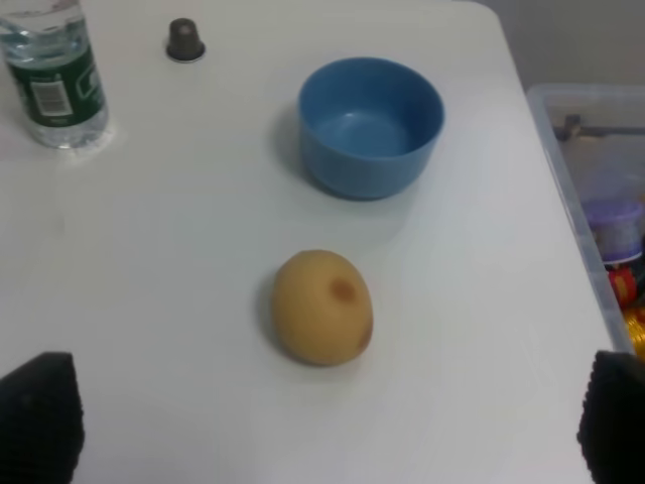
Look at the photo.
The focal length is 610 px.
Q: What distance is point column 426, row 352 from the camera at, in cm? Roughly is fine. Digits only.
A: 40
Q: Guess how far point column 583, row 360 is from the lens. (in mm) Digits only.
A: 402
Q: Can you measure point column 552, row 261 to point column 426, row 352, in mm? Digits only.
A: 128
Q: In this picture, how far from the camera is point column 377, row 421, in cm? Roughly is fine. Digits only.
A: 37
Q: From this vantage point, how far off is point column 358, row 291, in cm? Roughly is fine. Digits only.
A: 37
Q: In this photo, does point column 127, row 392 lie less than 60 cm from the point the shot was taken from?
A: yep
